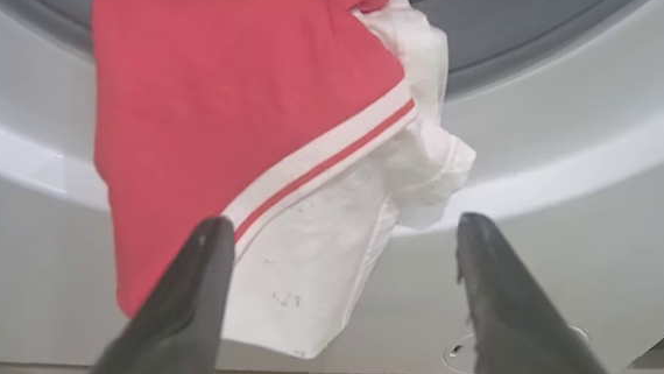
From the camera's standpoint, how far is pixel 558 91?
0.843ft

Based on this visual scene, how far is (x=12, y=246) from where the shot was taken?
1.083 ft

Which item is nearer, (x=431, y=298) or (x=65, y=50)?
(x=65, y=50)

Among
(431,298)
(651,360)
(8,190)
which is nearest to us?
(8,190)

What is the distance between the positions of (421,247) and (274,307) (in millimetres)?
97

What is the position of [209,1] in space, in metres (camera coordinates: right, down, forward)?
(-0.048, -0.073, 0.224)

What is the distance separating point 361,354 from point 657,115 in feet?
0.902

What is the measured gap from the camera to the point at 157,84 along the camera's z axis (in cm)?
22.0

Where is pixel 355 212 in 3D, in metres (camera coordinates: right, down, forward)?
(0.011, 0.011, 0.261)

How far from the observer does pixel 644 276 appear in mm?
353

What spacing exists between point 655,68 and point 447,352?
0.900 feet

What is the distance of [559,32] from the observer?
22.9 cm

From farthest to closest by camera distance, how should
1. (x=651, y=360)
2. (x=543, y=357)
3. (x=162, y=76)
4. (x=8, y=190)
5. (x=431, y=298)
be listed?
1. (x=651, y=360)
2. (x=431, y=298)
3. (x=8, y=190)
4. (x=162, y=76)
5. (x=543, y=357)

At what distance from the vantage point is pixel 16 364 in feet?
1.658

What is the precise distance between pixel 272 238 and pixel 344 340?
19.3 centimetres

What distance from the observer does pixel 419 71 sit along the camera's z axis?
0.241m

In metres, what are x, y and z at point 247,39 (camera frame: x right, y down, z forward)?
(-0.033, -0.058, 0.222)

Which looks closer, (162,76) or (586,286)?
(162,76)

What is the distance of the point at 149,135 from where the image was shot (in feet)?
0.739

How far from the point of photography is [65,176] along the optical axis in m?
0.291

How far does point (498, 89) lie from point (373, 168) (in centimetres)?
6.9

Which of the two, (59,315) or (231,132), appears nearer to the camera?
(231,132)

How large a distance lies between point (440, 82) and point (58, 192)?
195 millimetres
